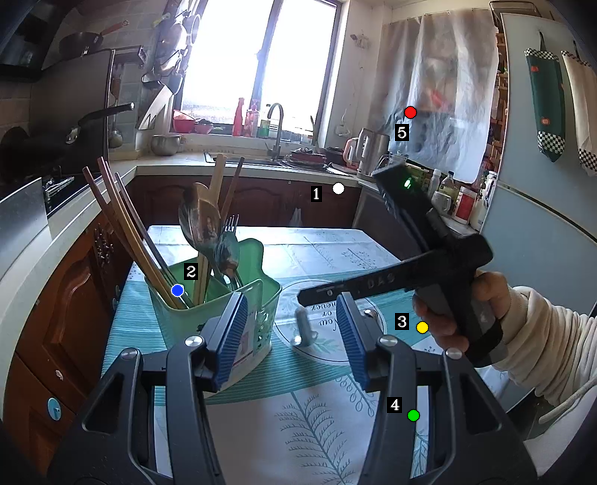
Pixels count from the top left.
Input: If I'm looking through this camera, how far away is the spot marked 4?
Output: roughly 0.041 metres
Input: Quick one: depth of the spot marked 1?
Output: roughly 1.172 metres
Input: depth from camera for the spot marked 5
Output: roughly 1.146 metres
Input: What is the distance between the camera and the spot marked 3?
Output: roughly 0.366 metres
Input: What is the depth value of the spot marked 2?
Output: roughly 0.180 metres
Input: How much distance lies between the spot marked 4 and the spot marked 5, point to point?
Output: roughly 1.555 metres
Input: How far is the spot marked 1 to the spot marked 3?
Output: roughly 0.912 metres
